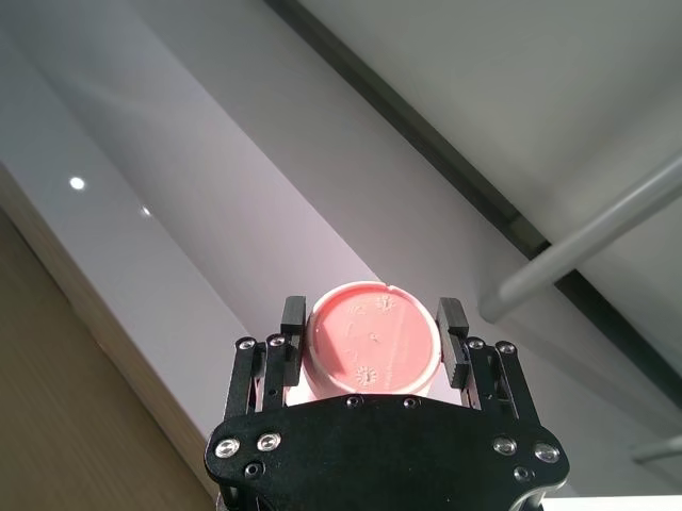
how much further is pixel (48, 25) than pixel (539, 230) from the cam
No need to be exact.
about 19 cm

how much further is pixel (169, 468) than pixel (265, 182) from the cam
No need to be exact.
about 17 cm

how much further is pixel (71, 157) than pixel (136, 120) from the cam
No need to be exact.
about 17 cm

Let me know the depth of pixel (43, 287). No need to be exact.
about 102 cm

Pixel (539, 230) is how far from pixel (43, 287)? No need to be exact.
about 116 cm

